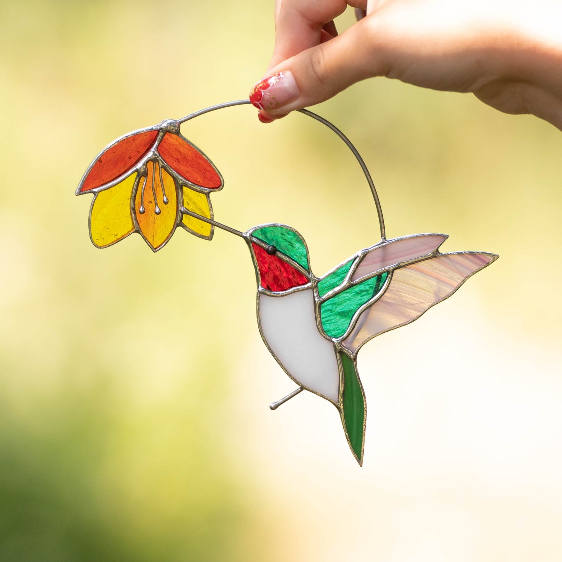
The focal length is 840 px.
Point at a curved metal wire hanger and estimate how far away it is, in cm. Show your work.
Position in the image: (324, 123)
Opposite edges: (209, 106), (376, 189)
Size in the image = √((376 - 209)² + (189 - 106)²) = 186 px
Physical size ≈ 6.8 cm
Depth = focal length × physical size / size in the image = 840 × 6.8 / 186 = 30.7 cm
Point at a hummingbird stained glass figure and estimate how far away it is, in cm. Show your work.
Position in the image: (282, 265)
Opposite edges: (97, 157), (396, 326)
Size in the image = √((396 - 97)² + (326 - 157)²) = 343 px
Physical size ≈ 13.0 cm
Depth = focal length × physical size / size in the image = 840 × 13.0 / 343 = 31.8 cm
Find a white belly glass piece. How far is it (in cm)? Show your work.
Position in the image: (299, 342)
Opposite edges: (266, 294), (335, 402)
Size in the image = √((335 - 266)² + (402 - 294)²) = 128 px
Physical size ≈ 4.9 cm
Depth = focal length × physical size / size in the image = 840 × 4.9 / 128 = 32.2 cm
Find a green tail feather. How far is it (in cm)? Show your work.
Position in the image: (353, 406)
Opposite edges: (345, 353), (359, 464)
Size in the image = √((359 - 345)² + (464 - 353)²) = 112 px
Physical size ≈ 4.3 cm
Depth = focal length × physical size / size in the image = 840 × 4.3 / 112 = 32.2 cm
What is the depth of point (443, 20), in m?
0.28
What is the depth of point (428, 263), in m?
0.31
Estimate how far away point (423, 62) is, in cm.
28.7
